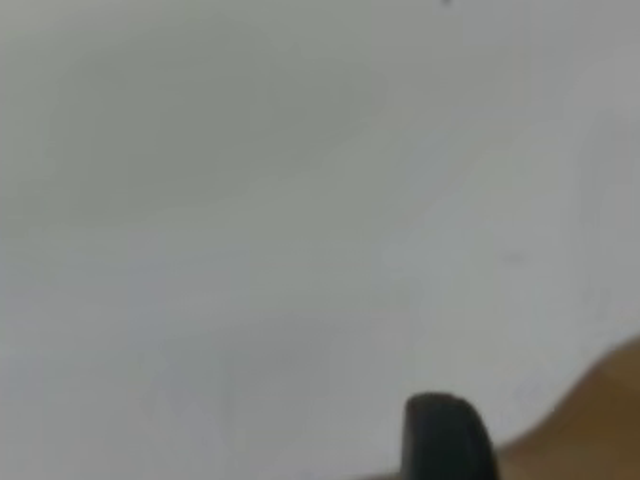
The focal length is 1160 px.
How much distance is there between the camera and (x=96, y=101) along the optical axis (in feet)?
1.391

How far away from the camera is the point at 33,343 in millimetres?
407

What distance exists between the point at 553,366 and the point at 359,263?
2.94 inches

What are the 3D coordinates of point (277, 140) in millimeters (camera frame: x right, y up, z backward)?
(-15, 36, -421)

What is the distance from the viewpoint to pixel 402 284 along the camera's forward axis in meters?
0.411

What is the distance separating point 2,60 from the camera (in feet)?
1.402

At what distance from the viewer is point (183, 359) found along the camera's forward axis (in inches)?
15.97

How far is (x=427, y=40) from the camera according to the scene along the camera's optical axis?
428 mm

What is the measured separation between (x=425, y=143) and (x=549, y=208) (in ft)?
0.161

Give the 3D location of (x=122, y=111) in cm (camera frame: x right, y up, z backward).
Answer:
(-7.2, 4.7, -42.3)

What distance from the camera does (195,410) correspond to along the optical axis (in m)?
0.402

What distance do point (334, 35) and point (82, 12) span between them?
0.310 feet

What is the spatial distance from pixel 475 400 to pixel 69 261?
0.492ft

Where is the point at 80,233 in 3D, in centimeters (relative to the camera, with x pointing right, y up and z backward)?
(-8.6, 0.2, -41.5)

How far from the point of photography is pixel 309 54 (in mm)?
427

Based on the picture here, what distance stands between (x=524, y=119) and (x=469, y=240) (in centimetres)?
4.9

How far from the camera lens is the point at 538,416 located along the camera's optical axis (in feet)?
1.321

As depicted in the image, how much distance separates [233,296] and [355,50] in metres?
0.101
